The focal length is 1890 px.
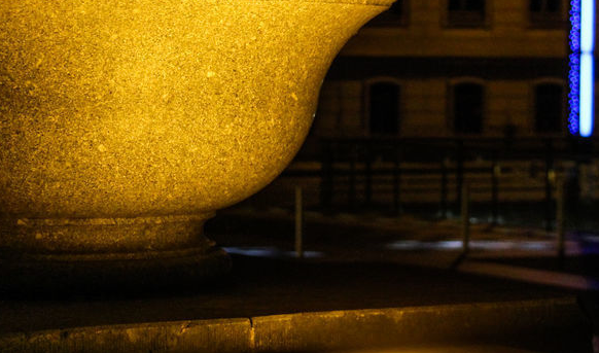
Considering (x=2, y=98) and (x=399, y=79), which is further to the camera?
(x=399, y=79)

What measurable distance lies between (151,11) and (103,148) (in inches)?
23.5

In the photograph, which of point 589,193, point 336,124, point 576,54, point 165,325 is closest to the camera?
point 165,325

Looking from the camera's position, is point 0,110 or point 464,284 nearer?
point 0,110

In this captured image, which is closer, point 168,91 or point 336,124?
point 168,91

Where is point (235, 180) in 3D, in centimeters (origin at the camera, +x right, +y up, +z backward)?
(-27, -2, -801)

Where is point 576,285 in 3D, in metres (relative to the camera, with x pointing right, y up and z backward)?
(2.15, -0.84, -14.77)

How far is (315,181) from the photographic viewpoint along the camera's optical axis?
3132 centimetres

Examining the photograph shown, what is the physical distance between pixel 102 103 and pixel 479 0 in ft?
107

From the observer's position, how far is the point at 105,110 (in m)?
7.57

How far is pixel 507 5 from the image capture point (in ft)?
131

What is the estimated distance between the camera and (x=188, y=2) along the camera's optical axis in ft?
24.5

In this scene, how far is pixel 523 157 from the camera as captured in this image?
20.7 meters

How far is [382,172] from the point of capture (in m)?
24.4

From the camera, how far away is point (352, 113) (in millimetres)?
38033

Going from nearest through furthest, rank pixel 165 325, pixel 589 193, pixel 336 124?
pixel 165 325 → pixel 589 193 → pixel 336 124

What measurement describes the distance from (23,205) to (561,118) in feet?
109

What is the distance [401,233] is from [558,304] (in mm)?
12047

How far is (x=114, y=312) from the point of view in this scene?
7292 millimetres

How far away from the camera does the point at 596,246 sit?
61.3 feet

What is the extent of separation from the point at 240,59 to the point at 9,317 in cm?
149

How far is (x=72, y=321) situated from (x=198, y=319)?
49cm

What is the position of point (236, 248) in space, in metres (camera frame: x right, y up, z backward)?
(-0.59, -0.67, -17.51)
